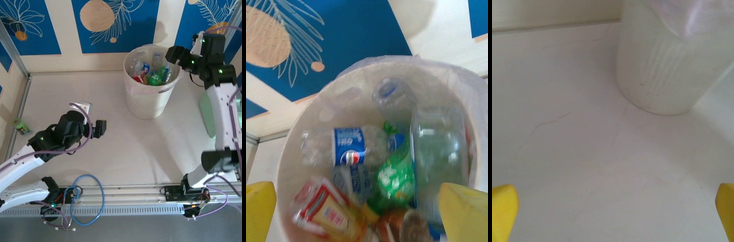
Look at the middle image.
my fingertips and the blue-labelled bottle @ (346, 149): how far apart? 17.7cm
